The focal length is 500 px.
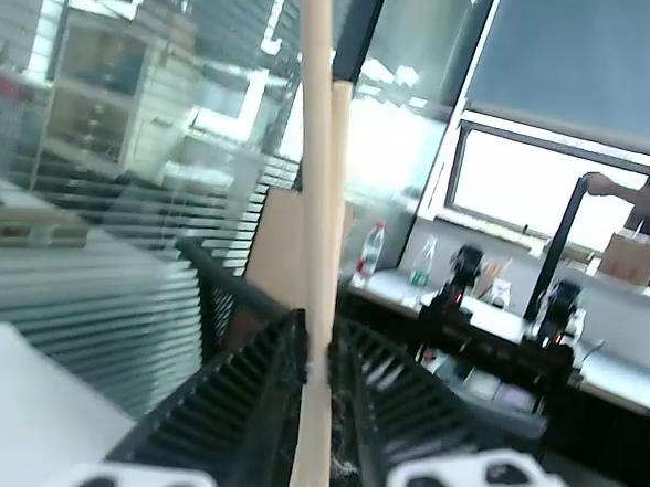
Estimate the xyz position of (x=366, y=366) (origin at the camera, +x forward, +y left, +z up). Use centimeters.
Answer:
(10.4, -0.9, -2.5)

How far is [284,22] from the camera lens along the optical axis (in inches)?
45.05

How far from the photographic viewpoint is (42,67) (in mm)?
762

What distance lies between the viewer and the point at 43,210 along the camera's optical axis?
826mm

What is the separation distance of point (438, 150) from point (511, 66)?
380 mm

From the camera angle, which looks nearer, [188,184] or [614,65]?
[188,184]

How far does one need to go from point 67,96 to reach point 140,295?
1.330 feet

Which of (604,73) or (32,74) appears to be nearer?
(32,74)

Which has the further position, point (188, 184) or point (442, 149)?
point (442, 149)

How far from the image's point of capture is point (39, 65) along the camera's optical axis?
758mm

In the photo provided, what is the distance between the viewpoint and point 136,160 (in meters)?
0.930

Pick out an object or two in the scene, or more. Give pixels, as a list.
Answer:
- wooden chopstick [316, 151]

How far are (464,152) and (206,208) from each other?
3.691 feet

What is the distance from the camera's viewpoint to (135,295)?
1.011 m

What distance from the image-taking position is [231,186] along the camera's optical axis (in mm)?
1139

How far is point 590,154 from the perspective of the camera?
1.685 metres

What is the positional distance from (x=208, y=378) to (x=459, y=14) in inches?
73.51

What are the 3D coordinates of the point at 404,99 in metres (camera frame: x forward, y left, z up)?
(1.561, -0.246, 0.447)
